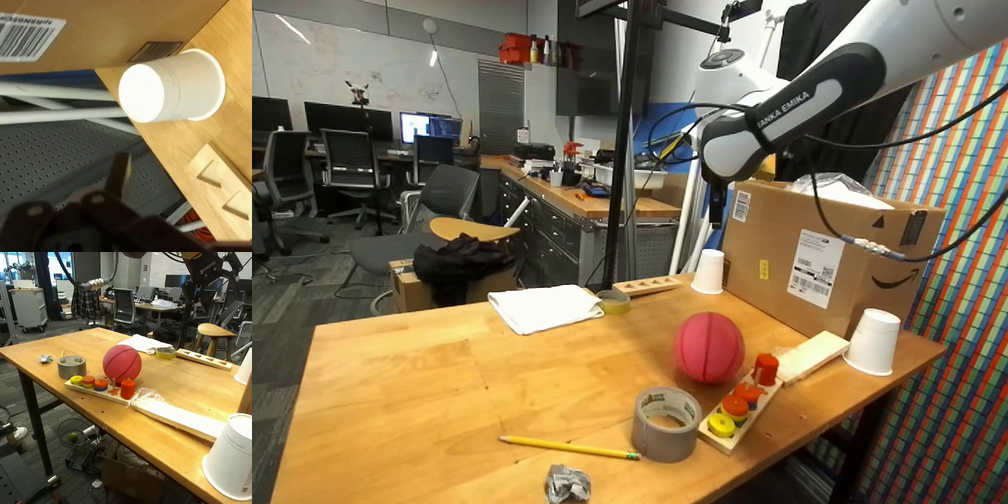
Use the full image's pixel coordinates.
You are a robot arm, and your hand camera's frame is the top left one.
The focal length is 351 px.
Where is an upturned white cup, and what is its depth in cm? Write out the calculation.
Pixel: (177, 85)
Opposite edges: (162, 58), (179, 120)
Apparent span = sqrt((179 - 162)^2 + (120 - 58)^2) = 64 px
True span ≈ 7.1 cm
Depth = focal length * true span / apparent span = 351 * 7.1 / 64 = 38.9 cm
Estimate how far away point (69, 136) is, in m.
1.224
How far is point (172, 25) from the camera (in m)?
0.369
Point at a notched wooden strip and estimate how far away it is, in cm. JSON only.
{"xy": [241, 197], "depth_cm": 41.7}
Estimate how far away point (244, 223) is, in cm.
41.4
